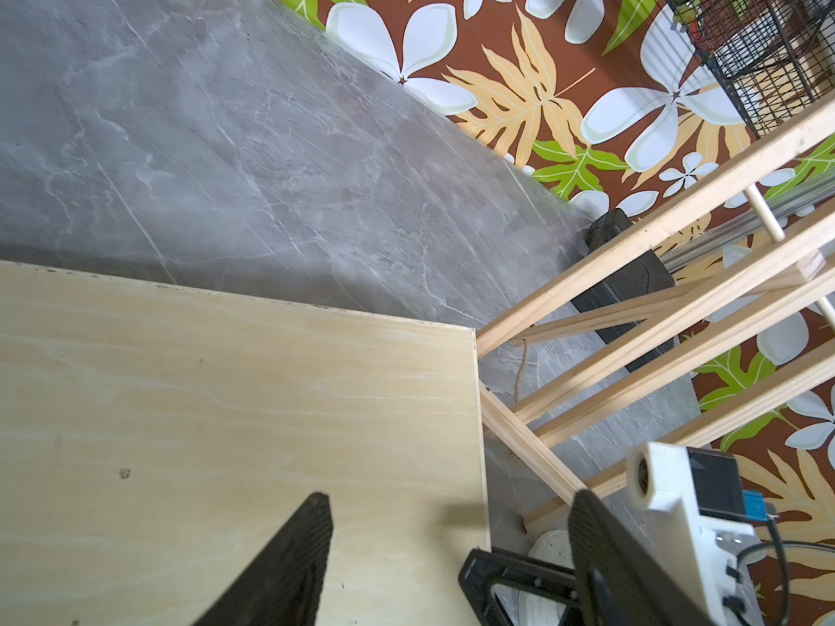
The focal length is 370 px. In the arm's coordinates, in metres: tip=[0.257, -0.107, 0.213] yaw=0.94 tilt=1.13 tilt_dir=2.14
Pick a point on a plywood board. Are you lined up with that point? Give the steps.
Plywood board: at (146, 415)
Where the gripper would land if lowered straight down: (259, 527)
Gap right in the image: about -0.076 m
Gap up in the image: about 0.039 m
Image right, in the arm's axes = (cos(yaw), sin(yaw)) = (cos(0.94), sin(0.94)) = (0.590, 0.808)
Image up, in the arm's axes = (-sin(yaw), cos(yaw)) = (-0.808, 0.590)
Move = gap right * image right + gap up * image up = -0.076 * (0.590, 0.808) + 0.039 * (-0.808, 0.590) = (-0.076, -0.038) m
Goal = tip + move = (0.257, -0.107) + (-0.076, -0.038) = (0.181, -0.145) m
Distance to move = sqrt((-0.076)^2 + (-0.038)^2) = 0.085 m
Lined up (within 0.02 m)? 0.085 >= 0.02, so no
